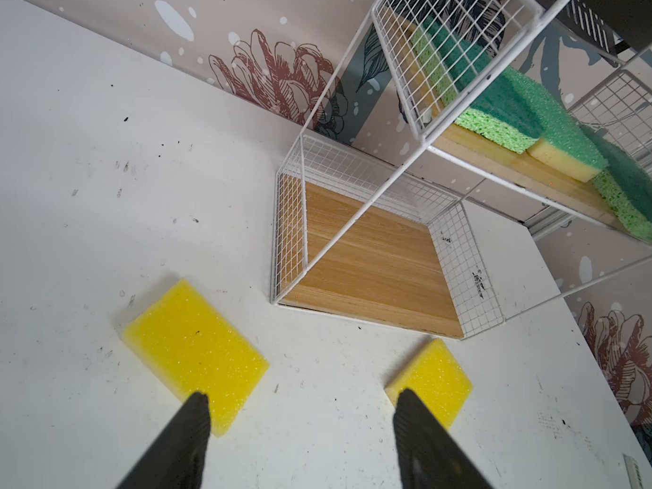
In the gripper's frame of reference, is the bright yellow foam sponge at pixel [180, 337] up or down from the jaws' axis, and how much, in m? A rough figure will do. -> 0.12 m down
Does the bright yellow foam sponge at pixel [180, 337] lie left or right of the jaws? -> Left
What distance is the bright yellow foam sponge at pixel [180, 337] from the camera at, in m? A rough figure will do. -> Around 0.28 m
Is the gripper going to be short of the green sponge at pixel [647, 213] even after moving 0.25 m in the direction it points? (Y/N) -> N
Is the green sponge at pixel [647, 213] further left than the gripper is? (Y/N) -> N
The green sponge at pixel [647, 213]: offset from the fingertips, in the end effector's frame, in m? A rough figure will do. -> 0.28 m right, 0.02 m down and 0.17 m forward
